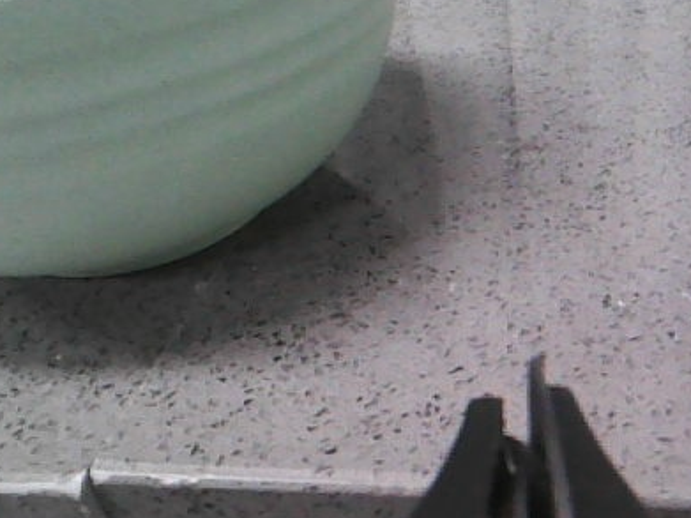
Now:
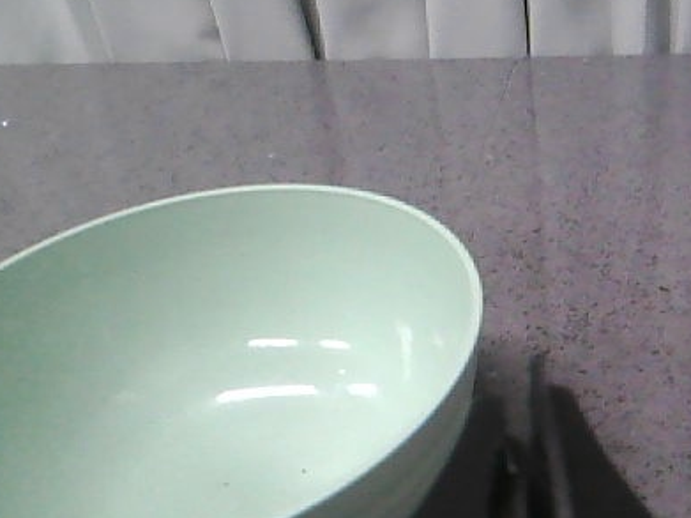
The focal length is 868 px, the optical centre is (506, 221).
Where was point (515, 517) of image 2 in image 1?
on the gripper
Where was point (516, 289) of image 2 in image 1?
[471, 17]
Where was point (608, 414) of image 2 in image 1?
[573, 104]
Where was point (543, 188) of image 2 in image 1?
out of view
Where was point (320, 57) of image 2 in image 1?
out of view
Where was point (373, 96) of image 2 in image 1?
out of view
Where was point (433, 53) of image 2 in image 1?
out of view
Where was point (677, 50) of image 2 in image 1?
out of view
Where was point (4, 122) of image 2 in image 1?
out of view
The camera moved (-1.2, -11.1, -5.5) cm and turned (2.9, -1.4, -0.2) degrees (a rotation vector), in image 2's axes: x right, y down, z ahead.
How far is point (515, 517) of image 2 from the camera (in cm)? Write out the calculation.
Same point in image 1: it moves with the camera, so can't triangulate
Depth ≈ 9.1 cm
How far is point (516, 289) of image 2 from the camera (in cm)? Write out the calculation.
Same point in image 1: (471, 17)
Lens distortion: small
Without the rotation = (471, 17) rotated by (-2.9, 1.4, 0.2) degrees = (493, 63)
Disparity in y = 63 - 289 = -226 px
Pixels from centre = 63 - 221 = -158 px
Depth = (focal length · move down - pixels from centre · move ahead) / disparity = (868 · (-11.1) - (-158) · (-5.5)) / (-226) = (-9634.8 - 869) / (-226) = -10503.8 / (-226) = 46.5 cm
